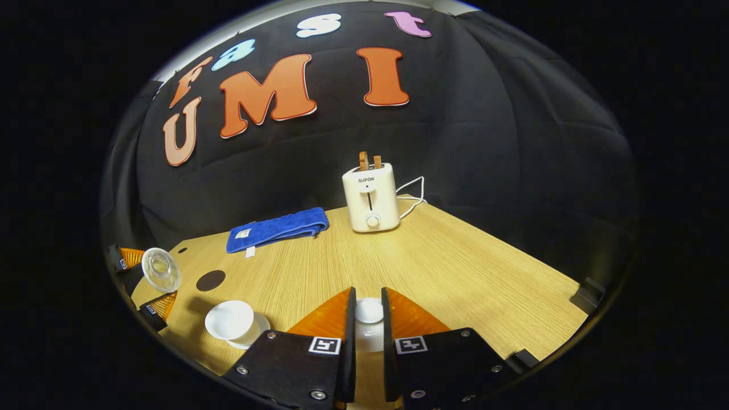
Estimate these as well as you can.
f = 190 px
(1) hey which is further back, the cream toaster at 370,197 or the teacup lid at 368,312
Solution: The cream toaster is further.
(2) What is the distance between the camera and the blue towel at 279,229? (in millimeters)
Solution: Approximately 545 mm.
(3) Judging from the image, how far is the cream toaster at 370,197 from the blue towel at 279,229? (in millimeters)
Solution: About 321 mm apart.
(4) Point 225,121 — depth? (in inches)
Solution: Depth: 18.5 in.
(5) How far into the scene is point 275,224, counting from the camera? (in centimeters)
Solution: 58.2 cm from the camera.
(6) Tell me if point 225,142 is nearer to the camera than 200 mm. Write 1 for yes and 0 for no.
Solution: 0
